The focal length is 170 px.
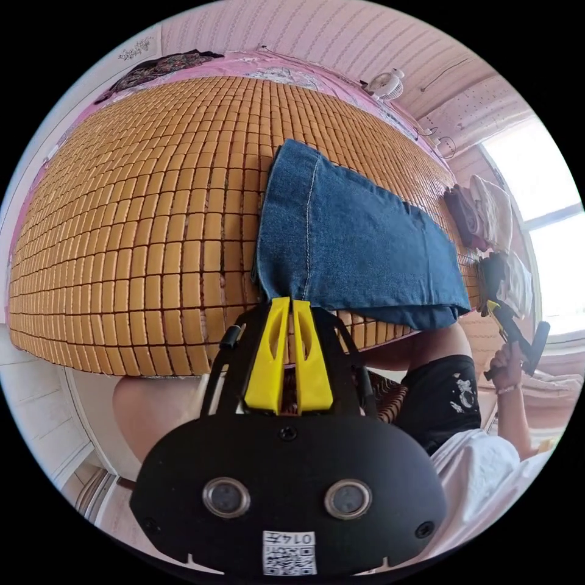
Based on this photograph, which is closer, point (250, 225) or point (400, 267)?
point (250, 225)

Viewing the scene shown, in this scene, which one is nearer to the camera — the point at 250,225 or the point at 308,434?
the point at 308,434

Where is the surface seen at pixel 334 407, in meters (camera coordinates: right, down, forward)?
(0.016, 0.042, 0.057)

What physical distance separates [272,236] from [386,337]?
266 mm

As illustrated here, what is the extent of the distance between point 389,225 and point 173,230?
1.194 feet

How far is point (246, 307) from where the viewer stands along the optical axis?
0.682 feet

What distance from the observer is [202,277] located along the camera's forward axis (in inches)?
7.83

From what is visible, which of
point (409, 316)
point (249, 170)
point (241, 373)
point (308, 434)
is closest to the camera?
point (308, 434)

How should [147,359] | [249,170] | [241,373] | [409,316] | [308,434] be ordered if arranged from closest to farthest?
[308,434], [241,373], [147,359], [249,170], [409,316]

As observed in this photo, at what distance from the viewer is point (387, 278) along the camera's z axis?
27.3 cm

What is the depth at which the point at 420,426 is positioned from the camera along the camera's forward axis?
23.0cm

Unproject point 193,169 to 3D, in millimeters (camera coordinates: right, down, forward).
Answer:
(-163, -209, 201)

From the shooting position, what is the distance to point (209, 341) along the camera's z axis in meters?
0.194

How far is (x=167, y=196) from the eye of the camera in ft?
0.615

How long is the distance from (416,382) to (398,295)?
24.0 centimetres

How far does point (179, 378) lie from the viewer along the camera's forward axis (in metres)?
0.187

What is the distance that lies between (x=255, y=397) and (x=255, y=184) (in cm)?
28.5

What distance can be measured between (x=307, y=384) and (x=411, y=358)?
22.07 inches

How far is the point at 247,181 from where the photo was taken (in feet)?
0.757

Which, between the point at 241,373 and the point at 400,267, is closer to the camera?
the point at 241,373

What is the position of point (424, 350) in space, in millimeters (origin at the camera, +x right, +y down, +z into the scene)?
(387, 154, 408)

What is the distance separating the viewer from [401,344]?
1.740 ft

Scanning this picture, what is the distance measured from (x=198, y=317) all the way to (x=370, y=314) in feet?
0.845
